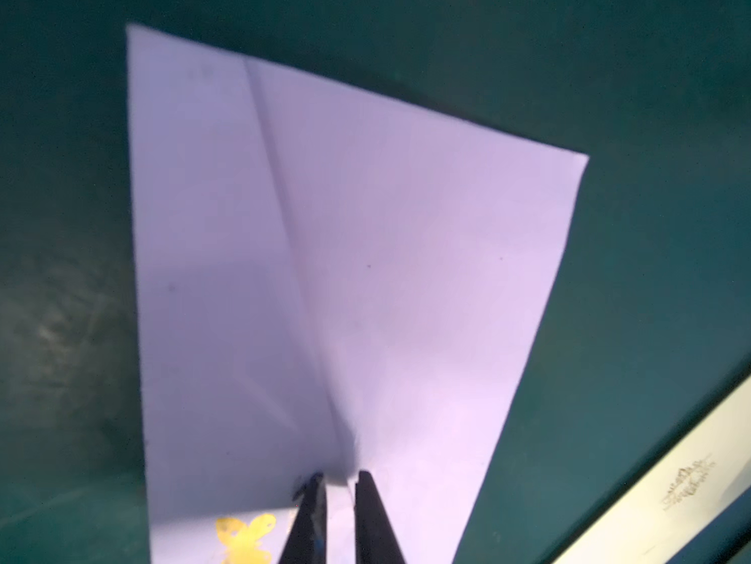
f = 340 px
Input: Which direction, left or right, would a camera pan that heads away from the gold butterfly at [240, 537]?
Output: right
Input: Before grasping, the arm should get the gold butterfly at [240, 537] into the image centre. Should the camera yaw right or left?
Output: left
